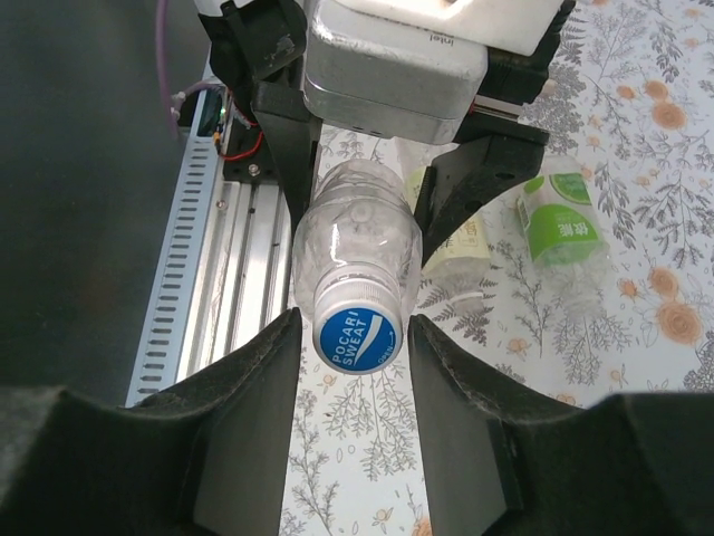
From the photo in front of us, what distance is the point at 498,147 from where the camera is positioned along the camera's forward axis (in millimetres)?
162

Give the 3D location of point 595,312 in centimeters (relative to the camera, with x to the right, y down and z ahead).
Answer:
(22.9, 4.4, 42.3)

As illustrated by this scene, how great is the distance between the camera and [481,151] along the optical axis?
0.550 ft

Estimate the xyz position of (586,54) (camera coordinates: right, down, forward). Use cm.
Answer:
(29.2, -27.3, 55.9)

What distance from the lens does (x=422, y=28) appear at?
0.097 metres

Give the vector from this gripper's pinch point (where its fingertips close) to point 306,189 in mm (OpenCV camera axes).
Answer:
(-23, -55, 56)

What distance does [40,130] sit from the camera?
1.653 ft

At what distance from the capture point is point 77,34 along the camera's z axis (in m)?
0.565

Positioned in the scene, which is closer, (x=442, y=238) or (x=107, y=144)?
(x=442, y=238)

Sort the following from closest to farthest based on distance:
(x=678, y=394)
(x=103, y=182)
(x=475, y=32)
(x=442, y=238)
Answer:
(x=678, y=394)
(x=475, y=32)
(x=442, y=238)
(x=103, y=182)

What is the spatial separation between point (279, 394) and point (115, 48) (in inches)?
24.35

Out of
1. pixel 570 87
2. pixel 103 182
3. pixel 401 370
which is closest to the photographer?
pixel 401 370

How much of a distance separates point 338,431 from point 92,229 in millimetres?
326

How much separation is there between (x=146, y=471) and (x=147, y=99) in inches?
22.56

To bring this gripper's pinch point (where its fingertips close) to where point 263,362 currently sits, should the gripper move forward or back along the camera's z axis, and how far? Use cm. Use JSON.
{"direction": "back", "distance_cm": 5.1}

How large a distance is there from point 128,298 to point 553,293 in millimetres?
416

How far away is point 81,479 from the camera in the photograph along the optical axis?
1.47 inches

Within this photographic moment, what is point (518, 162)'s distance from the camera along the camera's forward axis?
6.42 inches

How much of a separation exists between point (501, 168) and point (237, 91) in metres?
0.354

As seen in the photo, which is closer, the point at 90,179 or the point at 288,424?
the point at 288,424

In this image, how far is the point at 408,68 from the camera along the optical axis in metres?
0.098

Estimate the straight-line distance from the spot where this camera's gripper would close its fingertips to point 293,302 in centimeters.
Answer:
28.2

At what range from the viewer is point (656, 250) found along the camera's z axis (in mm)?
450

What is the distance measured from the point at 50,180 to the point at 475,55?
52.9cm

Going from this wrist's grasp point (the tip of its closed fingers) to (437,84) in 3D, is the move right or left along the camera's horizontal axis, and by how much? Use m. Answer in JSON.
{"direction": "right", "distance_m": 0.020}

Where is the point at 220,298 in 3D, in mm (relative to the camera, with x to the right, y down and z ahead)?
(-135, 31, 425)

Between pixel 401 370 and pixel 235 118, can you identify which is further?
pixel 235 118
